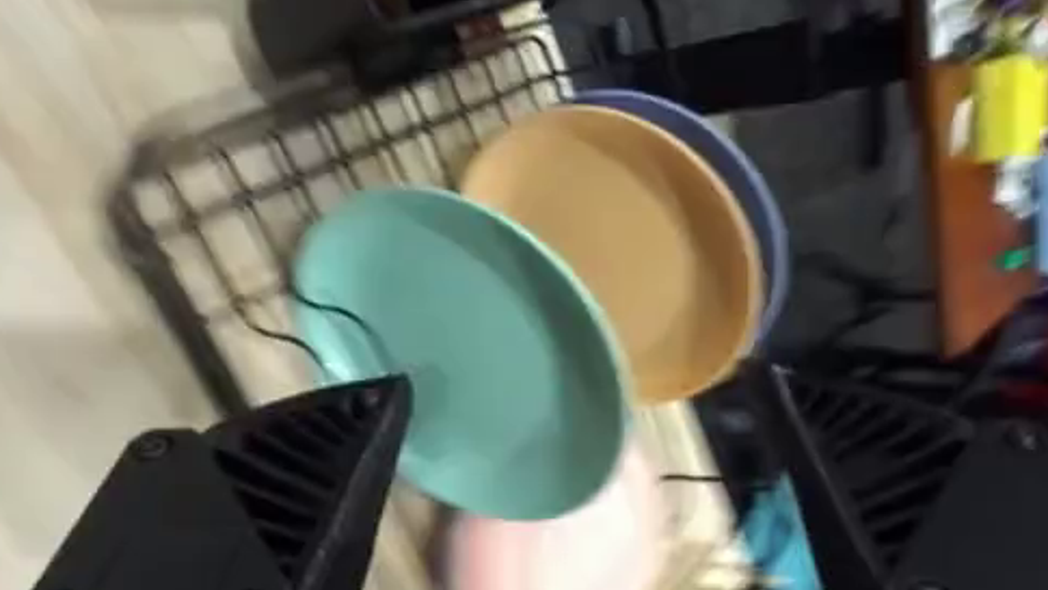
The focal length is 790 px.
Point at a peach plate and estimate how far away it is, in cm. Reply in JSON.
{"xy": [625, 240], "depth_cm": 43.5}
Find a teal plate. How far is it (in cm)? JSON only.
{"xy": [465, 349], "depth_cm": 35.8}
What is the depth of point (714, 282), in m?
0.419
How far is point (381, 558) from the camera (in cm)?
44.4
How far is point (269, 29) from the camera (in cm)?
33.6
